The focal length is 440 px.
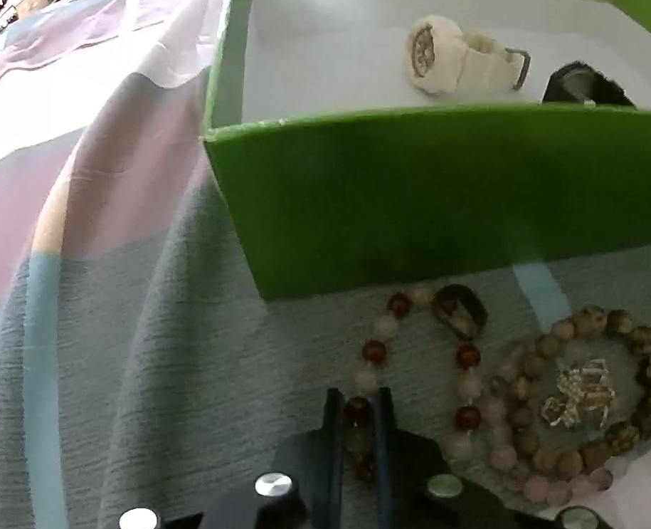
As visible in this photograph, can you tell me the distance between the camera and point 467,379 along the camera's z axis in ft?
0.43

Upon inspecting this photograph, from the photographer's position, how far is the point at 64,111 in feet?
0.84

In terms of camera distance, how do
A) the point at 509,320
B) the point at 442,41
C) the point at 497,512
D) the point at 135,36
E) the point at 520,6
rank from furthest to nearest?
the point at 135,36
the point at 520,6
the point at 442,41
the point at 509,320
the point at 497,512

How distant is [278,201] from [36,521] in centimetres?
13.5

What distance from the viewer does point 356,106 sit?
0.21 m

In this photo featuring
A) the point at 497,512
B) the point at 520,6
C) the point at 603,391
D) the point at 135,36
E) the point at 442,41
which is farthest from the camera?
the point at 135,36

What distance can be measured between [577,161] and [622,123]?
0.02 metres

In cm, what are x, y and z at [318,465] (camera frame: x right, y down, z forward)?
(-0.2, 4.2, 8.5)

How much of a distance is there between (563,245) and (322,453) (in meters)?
0.12

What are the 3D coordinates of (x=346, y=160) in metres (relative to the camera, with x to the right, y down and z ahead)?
(0.005, -0.025, 0.105)

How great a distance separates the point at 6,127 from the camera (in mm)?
262

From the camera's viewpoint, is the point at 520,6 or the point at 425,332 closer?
the point at 425,332

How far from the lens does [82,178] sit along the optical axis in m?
0.19

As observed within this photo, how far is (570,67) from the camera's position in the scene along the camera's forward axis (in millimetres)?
190

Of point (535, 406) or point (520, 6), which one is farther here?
point (520, 6)

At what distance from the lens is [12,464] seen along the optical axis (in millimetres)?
115

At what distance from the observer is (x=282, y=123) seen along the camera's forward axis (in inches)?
3.76

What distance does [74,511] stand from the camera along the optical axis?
0.11 meters

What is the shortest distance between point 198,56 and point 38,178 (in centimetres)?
13.1

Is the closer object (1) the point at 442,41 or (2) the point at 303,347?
(2) the point at 303,347

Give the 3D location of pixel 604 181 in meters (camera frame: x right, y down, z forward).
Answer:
(0.089, -0.028, 0.119)

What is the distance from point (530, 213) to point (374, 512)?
4.08 inches

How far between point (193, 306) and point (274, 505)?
9.1cm
